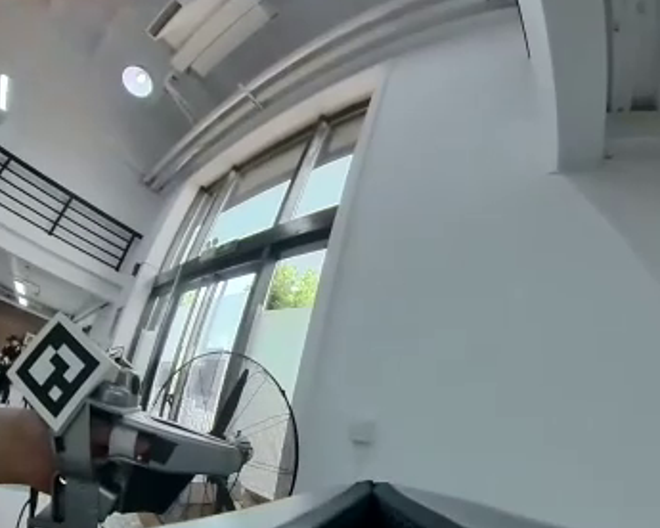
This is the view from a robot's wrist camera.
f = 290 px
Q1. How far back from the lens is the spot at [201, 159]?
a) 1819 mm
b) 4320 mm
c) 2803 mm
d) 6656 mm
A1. b) 4320 mm

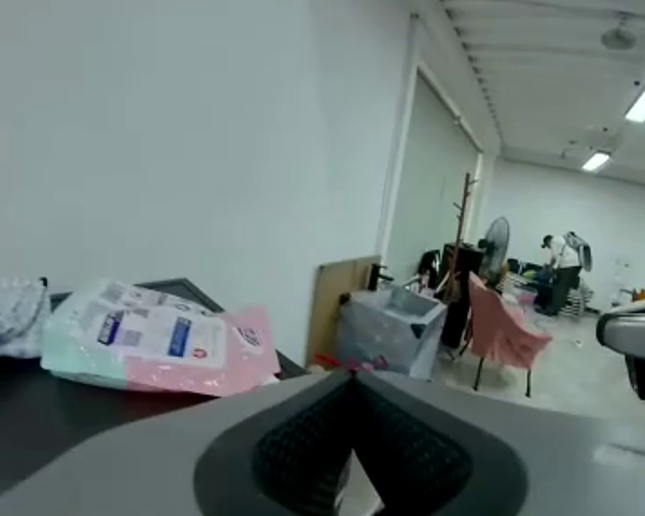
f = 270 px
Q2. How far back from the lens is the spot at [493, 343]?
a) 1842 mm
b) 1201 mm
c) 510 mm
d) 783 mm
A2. a) 1842 mm

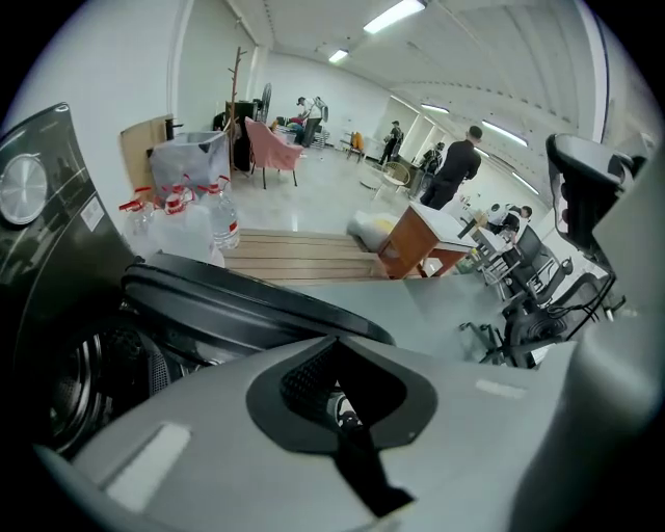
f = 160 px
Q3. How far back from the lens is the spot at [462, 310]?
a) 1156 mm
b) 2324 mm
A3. a) 1156 mm

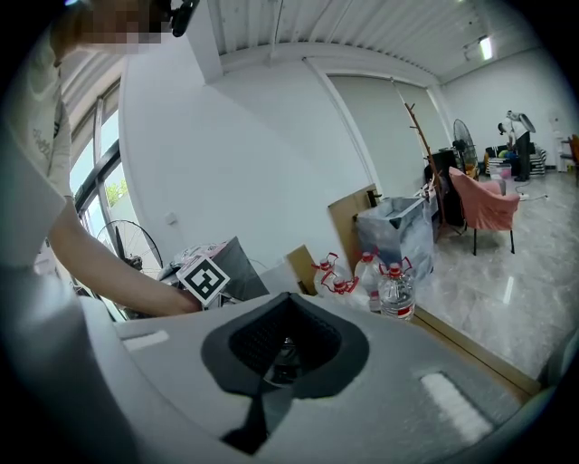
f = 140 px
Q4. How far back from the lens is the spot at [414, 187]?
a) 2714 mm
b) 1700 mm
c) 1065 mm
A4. b) 1700 mm

